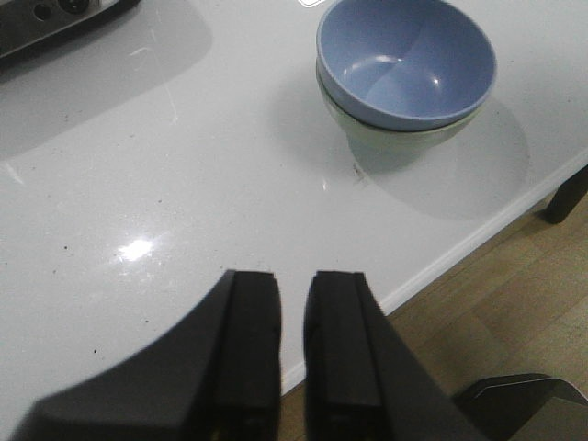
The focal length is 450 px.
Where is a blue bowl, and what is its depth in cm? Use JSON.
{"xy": [405, 64], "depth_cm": 39.0}
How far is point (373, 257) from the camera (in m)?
0.330
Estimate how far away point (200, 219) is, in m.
0.355
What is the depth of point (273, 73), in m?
0.429
